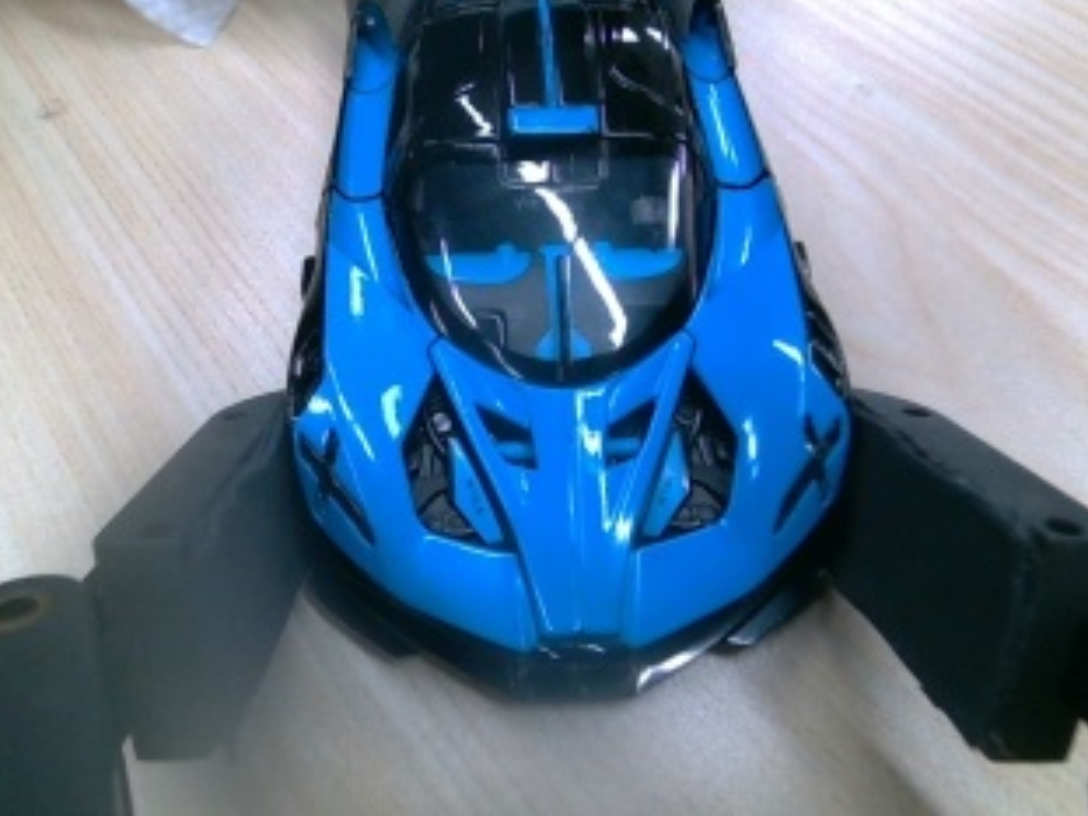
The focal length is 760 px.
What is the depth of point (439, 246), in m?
0.09
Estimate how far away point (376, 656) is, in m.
0.10
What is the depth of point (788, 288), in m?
0.09
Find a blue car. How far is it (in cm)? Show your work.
Position in the image: (571, 422)
Edge pixels: (299, 334), (834, 334)
Size in pixels = 834 - 299 = 535 px
Actual size ≈ 6.0 cm
Distance from the camera = focal length × actual size / size in pixels = 760 × 6.0 / 535 = 8.5 cm
